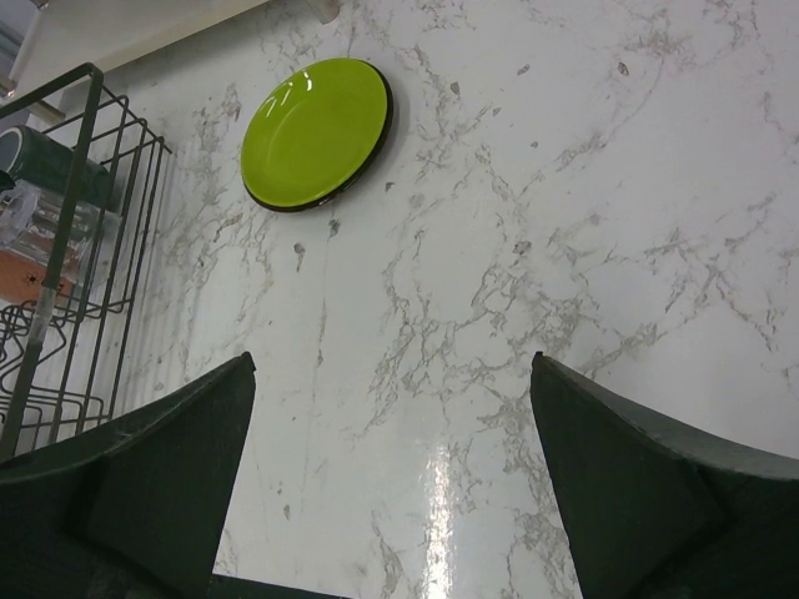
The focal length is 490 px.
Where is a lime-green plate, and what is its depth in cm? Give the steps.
Position in the image: (315, 131)
Opposite edges: (249, 194), (380, 71)
Apparent size = √((380 - 249)² + (194 - 71)²) = 180 px
True size ≈ 15.5 cm
Distance = focal length · true size / apparent size = 490 · 15.5 / 180 = 42.2 cm
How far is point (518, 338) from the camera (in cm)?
31.5
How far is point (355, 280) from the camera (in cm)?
38.5
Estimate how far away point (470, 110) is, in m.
0.392
